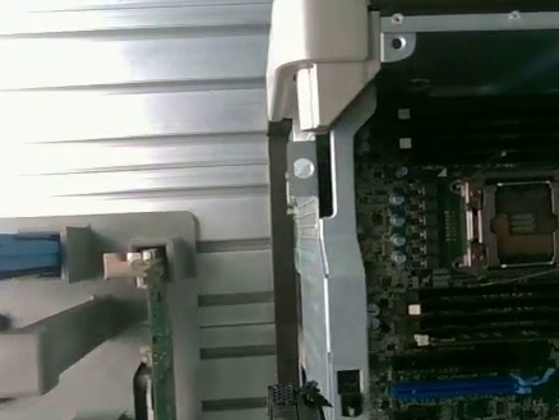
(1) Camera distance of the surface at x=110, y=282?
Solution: Roughly 36.3 centimetres.
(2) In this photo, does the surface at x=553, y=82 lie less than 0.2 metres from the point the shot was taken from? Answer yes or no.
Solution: No.
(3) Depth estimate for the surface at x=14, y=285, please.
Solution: Roughly 35.8 centimetres.
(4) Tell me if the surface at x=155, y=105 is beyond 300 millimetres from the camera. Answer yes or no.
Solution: Yes.
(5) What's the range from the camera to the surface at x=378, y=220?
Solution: Roughly 35.8 centimetres.
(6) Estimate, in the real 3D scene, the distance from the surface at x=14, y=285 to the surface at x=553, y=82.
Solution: Roughly 40.2 centimetres.
